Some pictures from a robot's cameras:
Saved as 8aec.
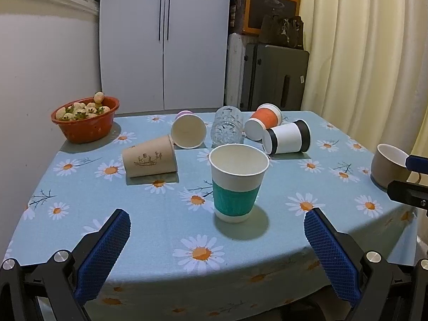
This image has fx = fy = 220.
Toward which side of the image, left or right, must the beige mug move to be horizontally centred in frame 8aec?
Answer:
left
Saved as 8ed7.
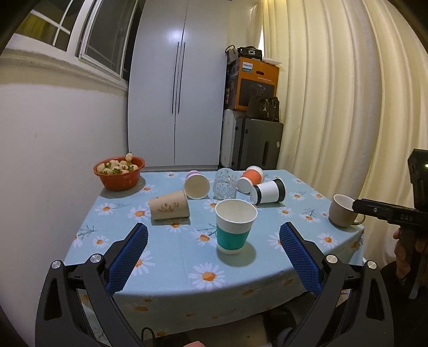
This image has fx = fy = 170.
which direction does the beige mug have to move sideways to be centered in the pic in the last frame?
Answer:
left
